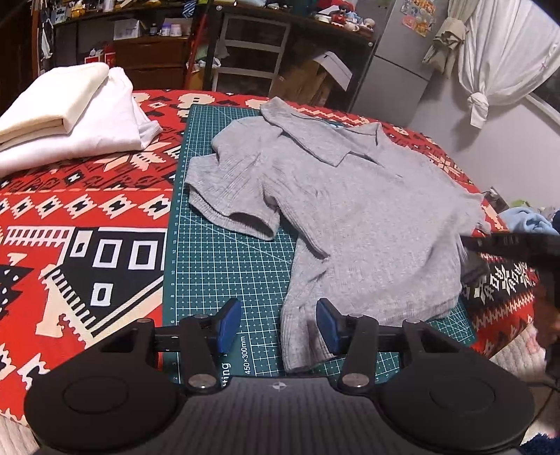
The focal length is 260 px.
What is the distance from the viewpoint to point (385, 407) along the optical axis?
0.048 meters

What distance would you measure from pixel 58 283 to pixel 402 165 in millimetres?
507

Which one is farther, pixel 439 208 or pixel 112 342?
pixel 439 208

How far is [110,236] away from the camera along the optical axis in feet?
0.630

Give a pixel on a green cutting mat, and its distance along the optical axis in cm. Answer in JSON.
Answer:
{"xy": [224, 266], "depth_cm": 20.4}

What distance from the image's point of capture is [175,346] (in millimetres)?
87

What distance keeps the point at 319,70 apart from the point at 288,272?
1.649 metres

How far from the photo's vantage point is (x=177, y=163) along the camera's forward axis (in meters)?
0.274

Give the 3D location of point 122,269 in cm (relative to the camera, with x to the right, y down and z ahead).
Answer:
(-12.4, 2.0, 17.8)

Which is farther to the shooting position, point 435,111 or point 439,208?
point 435,111

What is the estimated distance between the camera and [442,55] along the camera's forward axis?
43.66 inches

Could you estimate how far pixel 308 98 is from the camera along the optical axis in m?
1.523

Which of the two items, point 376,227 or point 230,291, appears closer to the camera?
point 230,291

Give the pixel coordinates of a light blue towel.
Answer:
(529, 221)

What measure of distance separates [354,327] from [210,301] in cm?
11.5

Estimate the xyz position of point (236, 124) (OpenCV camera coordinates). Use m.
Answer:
(-0.065, -0.175, 0.348)

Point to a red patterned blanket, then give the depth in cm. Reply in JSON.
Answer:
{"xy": [81, 224], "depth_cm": 19.0}

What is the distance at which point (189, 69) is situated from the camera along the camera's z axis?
48.62 inches

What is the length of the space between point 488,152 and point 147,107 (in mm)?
1719

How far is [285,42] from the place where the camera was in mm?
1424

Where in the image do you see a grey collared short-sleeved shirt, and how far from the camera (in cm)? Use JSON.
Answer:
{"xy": [350, 210], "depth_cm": 28.8}
